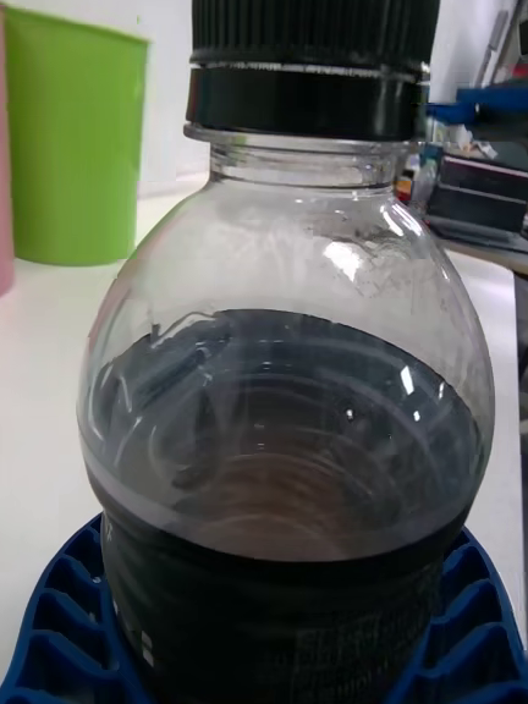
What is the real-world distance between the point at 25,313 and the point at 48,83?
0.20 meters

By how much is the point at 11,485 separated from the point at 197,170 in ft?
2.60

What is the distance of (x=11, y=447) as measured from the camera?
27.1 centimetres

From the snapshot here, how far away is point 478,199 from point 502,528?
183.0 cm

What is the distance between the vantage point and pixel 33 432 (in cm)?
28.5

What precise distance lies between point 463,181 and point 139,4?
4.966 feet

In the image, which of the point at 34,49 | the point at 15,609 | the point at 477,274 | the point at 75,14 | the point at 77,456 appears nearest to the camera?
the point at 15,609

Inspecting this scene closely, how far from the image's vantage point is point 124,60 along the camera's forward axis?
1.445 ft

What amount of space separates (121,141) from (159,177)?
1.176ft

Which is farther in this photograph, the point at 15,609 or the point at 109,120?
the point at 109,120

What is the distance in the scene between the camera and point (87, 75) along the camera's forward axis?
42.7cm

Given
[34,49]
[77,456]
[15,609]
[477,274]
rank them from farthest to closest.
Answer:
[477,274] > [34,49] > [77,456] > [15,609]

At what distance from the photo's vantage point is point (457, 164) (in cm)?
177.8

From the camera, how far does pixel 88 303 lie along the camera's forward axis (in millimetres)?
451

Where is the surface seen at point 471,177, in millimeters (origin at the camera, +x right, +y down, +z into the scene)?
(792, -666, 1797)

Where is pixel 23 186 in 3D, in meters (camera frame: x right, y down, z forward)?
(-0.234, -0.161, 0.465)

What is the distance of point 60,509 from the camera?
0.24 meters

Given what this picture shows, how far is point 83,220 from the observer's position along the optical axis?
0.50 metres

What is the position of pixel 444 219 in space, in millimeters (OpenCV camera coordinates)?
(706, -520, 1852)

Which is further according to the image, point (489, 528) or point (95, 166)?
point (95, 166)

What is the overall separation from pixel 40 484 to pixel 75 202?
1.082 ft

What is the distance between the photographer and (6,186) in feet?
1.32

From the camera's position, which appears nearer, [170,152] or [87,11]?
[87,11]
